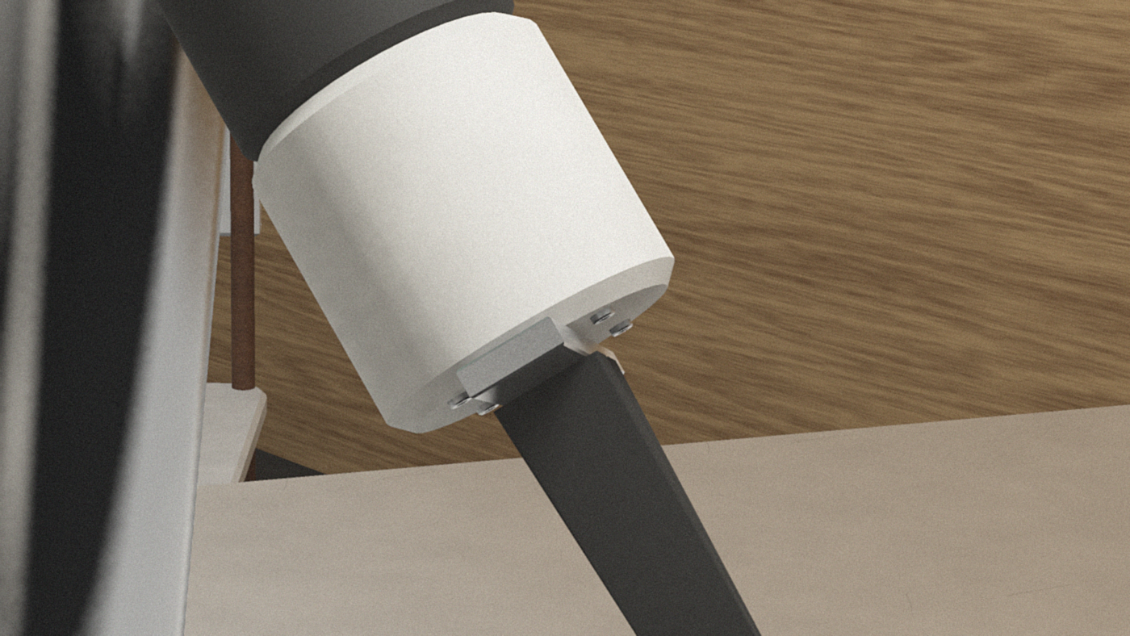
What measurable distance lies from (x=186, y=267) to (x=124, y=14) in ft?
0.247

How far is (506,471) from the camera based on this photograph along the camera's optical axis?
5.123ft

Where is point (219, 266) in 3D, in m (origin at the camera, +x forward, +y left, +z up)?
(4.154, 0.584, 0.087)

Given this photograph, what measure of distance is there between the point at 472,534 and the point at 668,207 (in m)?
1.996

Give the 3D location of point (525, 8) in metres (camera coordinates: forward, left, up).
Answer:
(3.544, 0.058, 0.446)

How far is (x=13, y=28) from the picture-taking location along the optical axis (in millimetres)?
594

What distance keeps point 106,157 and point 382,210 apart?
16.8 cm

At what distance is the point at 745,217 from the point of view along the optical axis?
3.320m

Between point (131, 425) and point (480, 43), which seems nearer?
point (480, 43)

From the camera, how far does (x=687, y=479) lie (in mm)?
1558

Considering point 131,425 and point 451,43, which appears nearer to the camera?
point 451,43

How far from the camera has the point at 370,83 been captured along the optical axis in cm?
46.3

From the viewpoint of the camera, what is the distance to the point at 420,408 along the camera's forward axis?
1.544 feet

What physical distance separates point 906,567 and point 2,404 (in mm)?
865

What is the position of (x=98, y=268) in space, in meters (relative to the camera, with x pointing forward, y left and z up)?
(0.620, 0.118, 0.013)

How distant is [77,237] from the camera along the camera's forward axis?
0.615m

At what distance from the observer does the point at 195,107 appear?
62.2cm

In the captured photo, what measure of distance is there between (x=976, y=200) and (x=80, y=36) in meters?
2.538

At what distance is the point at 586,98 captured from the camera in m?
3.489

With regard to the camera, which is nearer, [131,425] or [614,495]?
[614,495]

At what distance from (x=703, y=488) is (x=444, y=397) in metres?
1.084
